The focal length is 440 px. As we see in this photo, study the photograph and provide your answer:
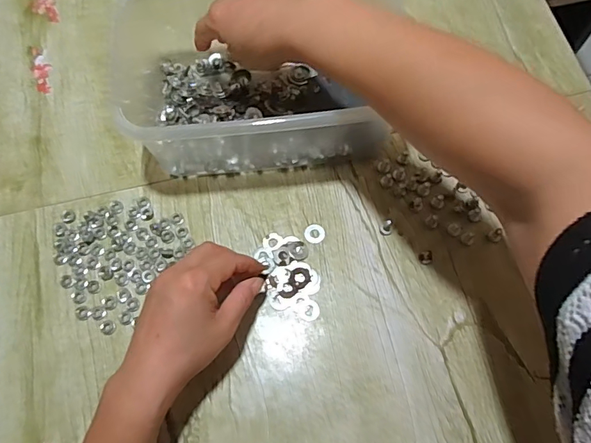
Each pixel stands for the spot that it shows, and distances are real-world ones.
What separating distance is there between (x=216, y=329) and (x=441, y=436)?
196 millimetres

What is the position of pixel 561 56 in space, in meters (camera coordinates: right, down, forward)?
(0.272, -0.167, 0.478)

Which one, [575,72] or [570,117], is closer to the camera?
[570,117]

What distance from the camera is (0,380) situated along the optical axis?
35.3 centimetres

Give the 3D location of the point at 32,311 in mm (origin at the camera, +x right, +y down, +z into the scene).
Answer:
(-232, 80, 382)

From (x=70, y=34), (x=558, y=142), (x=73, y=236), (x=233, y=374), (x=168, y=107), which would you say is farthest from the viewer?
(x=70, y=34)

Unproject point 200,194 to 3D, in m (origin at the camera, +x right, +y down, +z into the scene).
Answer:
(-0.091, -0.024, 0.427)

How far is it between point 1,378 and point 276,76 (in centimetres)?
37.2

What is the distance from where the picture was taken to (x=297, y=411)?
13.59 inches

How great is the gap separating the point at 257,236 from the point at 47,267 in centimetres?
19.2

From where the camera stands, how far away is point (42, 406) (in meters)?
0.347

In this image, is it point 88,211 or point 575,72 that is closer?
point 88,211

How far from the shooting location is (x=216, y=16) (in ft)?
1.217

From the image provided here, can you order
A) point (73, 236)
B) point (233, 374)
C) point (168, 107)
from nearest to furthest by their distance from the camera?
point (233, 374) → point (73, 236) → point (168, 107)

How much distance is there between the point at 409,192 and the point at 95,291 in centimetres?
29.8

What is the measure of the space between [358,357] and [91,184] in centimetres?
29.8

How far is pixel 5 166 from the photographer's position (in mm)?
443

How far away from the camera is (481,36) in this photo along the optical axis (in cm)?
49.2

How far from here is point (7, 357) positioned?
1.186 feet

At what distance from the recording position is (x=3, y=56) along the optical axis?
50.0 centimetres

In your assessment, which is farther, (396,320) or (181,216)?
(181,216)

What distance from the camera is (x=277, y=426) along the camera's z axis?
34.1cm

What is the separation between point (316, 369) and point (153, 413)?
13.5cm
